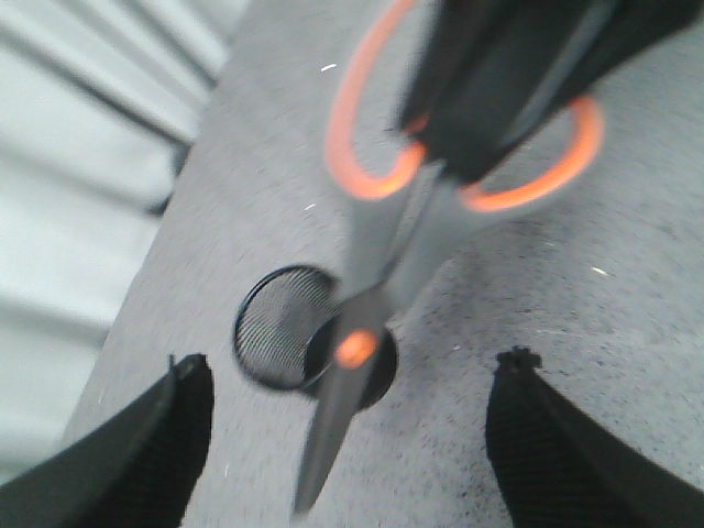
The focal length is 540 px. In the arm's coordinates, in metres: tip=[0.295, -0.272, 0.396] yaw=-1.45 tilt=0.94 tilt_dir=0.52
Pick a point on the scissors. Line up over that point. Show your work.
Scissors: at (387, 270)
Going straight down, the gripper lands at: (548, 485)
Error right in the picture ≈ -0.009 m
Error up in the picture ≈ 0.050 m
Picture right, in the arm's axes = (cos(yaw), sin(yaw)) = (cos(-1.45), sin(-1.45)) = (0.121, -0.993)
Picture up, in the arm's axes = (-sin(yaw), cos(yaw)) = (0.993, 0.121)
Move = error right * picture right + error up * picture up = -0.009 * (0.121, -0.993) + 0.050 * (0.993, 0.121) = (0.049, 0.015) m
Goal = tip + move = (0.295, -0.272) + (0.049, 0.015) = (0.344, -0.257) m
Distance to move = sqrt(0.049^2 + 0.015^2) = 0.051 m
Lined up before moving (within 0.02 m)? 0.051 >= 0.02, so no
